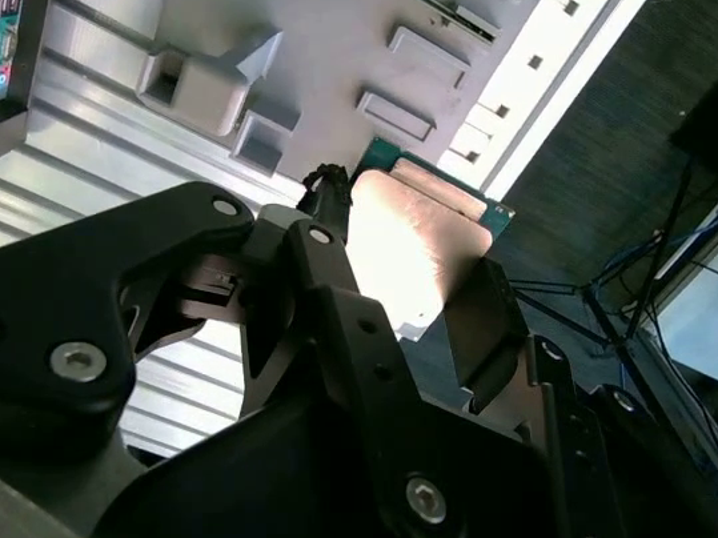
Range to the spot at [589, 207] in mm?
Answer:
1323 millimetres
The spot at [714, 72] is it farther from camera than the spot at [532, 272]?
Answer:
no
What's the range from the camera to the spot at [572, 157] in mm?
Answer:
1255 millimetres
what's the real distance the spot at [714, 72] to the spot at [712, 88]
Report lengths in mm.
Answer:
36 millimetres
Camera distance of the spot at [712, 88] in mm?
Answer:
1158 millimetres
